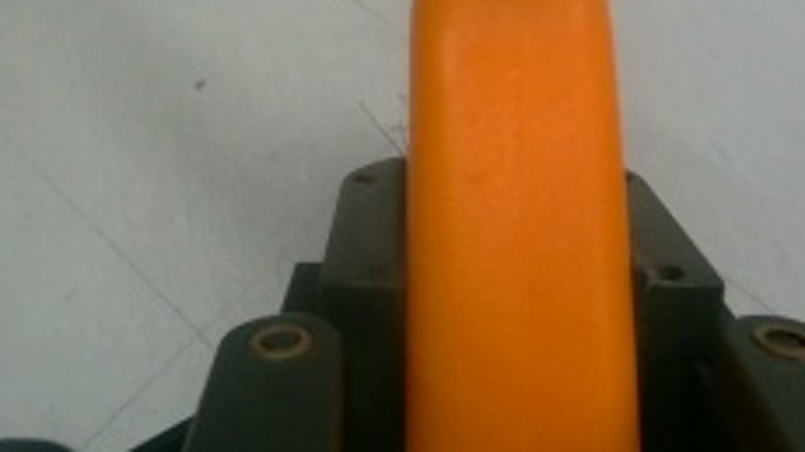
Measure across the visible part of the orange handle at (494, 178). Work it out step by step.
True size ≈ 2.1 cm
Opposite edges: (411, 178), (621, 178)
Apparent size = 621 − 411 = 210 px
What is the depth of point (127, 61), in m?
0.21
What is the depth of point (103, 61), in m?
0.21
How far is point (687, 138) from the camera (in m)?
0.20
